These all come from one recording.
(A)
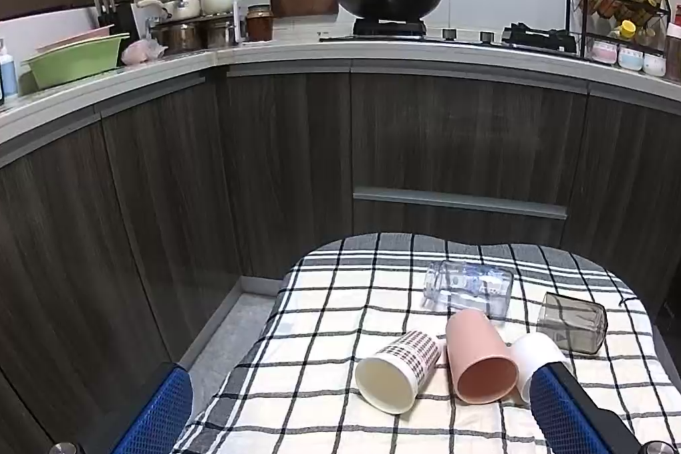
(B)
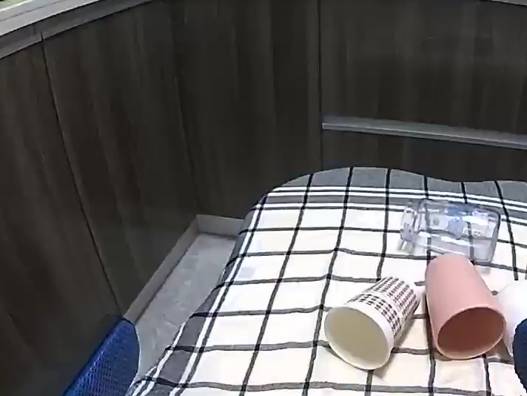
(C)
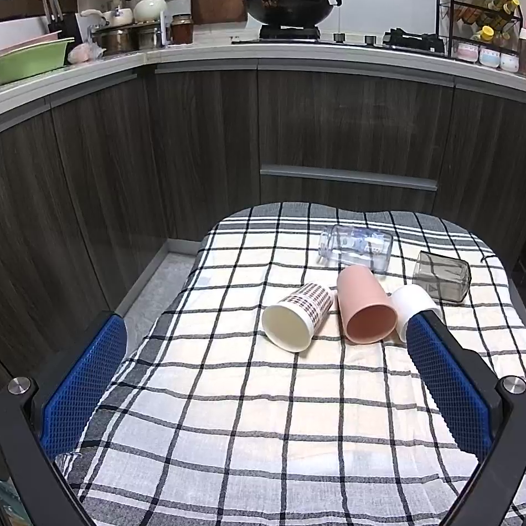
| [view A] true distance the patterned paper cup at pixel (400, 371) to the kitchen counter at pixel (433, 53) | 75.2 cm. |
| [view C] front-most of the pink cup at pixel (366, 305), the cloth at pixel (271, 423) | The cloth. |
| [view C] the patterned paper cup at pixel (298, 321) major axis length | 10.0 cm. |
